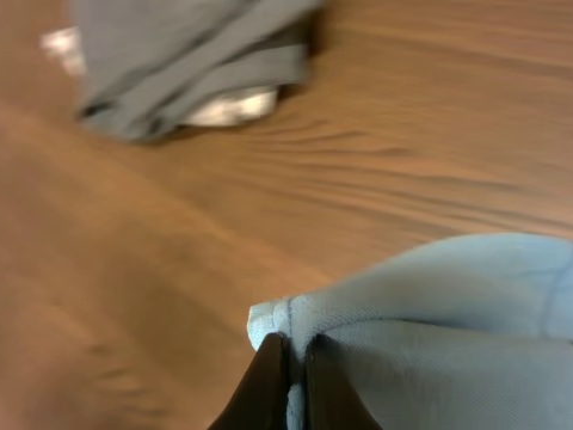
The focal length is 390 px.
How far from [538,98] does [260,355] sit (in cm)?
28.4

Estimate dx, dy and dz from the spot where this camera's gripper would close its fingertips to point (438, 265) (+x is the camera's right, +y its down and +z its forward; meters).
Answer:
(0.100, 0.000, 0.162)

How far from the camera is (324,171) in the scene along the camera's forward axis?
1.069ft

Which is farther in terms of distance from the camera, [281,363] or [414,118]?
[414,118]

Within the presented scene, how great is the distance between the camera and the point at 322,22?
1.200 feet

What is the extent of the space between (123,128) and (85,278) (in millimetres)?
165

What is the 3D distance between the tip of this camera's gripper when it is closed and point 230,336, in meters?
0.24

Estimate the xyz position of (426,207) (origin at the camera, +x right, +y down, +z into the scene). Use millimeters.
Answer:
(103, -6, 282)

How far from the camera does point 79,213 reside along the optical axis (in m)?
0.45

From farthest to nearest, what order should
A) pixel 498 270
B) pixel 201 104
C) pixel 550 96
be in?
pixel 201 104 > pixel 550 96 > pixel 498 270

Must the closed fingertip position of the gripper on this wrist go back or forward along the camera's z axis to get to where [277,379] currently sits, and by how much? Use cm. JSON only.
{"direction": "back", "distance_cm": 2.5}

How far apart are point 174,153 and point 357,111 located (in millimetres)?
195

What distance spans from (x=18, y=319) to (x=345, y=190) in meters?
0.40

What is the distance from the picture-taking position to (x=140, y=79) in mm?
371

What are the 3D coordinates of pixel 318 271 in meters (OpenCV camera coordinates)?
(0.025, 0.045, 0.305)

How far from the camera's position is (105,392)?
14.45 inches

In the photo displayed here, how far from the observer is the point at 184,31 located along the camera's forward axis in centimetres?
34.5

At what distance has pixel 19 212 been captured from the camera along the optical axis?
50.0 cm

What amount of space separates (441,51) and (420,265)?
0.17m

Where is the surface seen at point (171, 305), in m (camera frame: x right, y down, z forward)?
(-0.106, 0.083, 0.359)

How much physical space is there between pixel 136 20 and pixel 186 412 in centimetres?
36.9

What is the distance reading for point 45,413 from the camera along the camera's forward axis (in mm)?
392

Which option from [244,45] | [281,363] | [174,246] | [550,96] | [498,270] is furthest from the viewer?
[174,246]

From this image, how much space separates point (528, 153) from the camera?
0.26m

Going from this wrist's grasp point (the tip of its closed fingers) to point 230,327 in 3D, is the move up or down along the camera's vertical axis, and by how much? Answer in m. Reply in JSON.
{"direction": "down", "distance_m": 0.061}

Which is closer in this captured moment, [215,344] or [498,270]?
[498,270]

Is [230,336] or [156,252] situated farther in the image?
[156,252]
